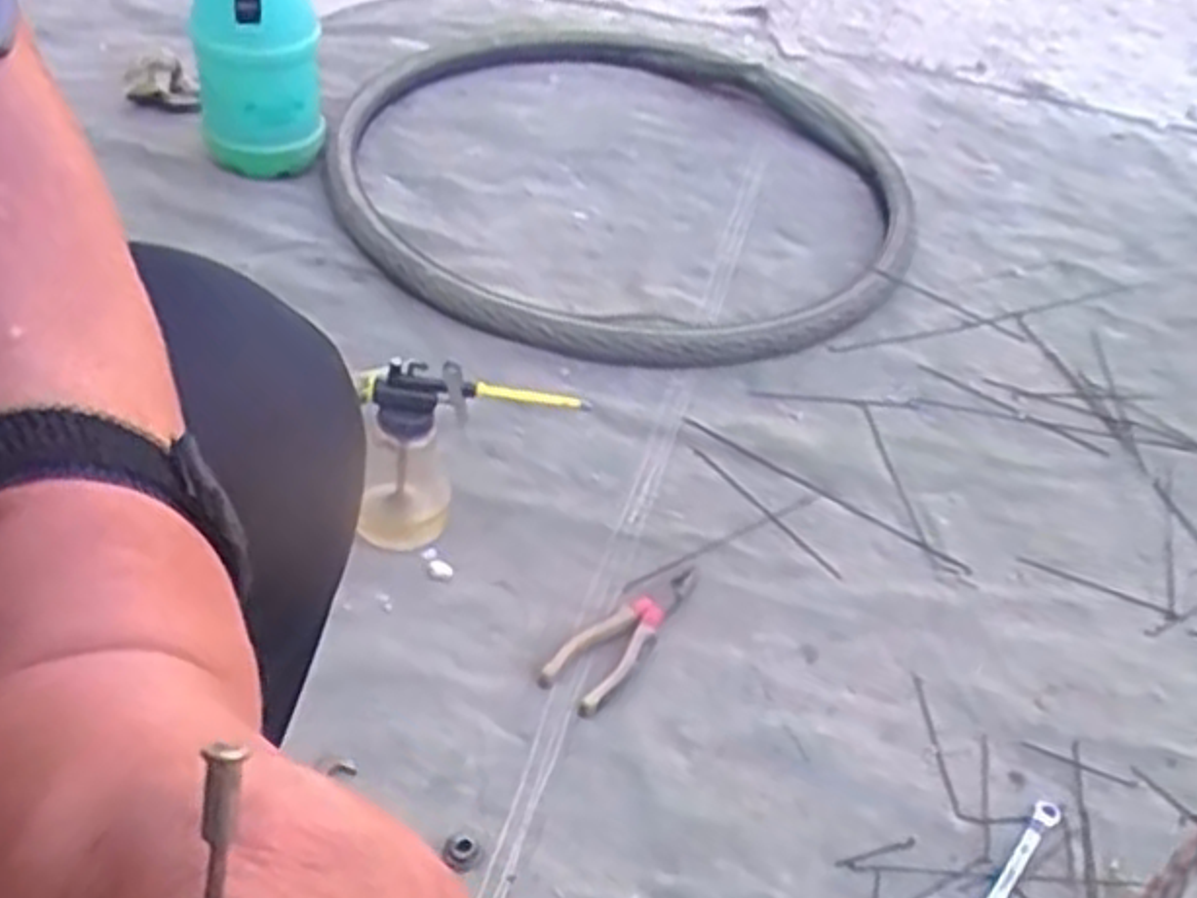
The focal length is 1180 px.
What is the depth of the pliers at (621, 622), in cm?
87.8
